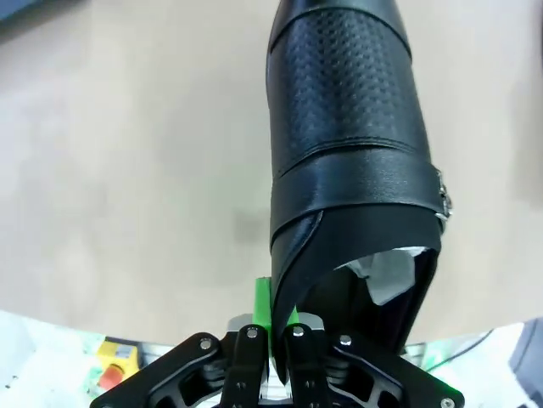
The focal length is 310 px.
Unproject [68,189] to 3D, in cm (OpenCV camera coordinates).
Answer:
(-21.3, -2.1, 27.4)

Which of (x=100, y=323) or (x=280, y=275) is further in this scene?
(x=100, y=323)

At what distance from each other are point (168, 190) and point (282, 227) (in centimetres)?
19.0

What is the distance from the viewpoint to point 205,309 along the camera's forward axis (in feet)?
0.995

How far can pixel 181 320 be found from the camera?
0.309 metres

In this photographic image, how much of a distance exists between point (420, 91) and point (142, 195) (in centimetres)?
26.9

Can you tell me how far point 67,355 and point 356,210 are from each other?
24.37 inches

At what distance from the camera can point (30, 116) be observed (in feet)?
0.827

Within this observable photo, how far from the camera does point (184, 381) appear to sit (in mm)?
88

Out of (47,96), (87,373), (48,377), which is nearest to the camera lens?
(47,96)

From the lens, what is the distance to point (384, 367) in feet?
0.275

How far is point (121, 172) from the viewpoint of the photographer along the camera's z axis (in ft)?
0.873

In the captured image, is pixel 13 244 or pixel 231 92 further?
pixel 13 244

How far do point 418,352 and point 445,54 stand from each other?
474mm

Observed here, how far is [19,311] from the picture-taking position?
32.9 cm

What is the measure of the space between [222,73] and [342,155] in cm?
18.1

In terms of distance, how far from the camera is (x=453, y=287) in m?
0.286

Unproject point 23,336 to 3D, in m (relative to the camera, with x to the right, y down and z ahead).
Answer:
(-0.509, 0.258, 0.443)

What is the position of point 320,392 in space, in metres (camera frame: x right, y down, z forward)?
(0.013, 0.050, 0.074)

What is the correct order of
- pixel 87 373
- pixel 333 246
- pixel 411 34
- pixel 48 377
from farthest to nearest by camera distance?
pixel 87 373, pixel 48 377, pixel 411 34, pixel 333 246

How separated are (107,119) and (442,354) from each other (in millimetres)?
613

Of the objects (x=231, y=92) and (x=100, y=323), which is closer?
(x=231, y=92)

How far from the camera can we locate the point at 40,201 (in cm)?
27.9
